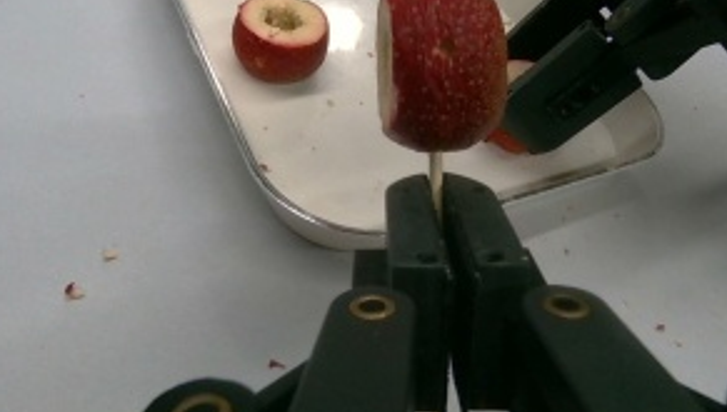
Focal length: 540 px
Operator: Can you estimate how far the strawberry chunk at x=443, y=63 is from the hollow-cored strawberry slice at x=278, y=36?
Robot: 9.3cm
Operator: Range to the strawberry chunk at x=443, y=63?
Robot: 7.7cm
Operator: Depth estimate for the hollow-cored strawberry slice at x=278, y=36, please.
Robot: 15.8cm
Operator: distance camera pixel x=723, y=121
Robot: 23.6cm
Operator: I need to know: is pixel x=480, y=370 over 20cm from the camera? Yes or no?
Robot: no
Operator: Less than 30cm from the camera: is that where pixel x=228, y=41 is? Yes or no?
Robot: yes
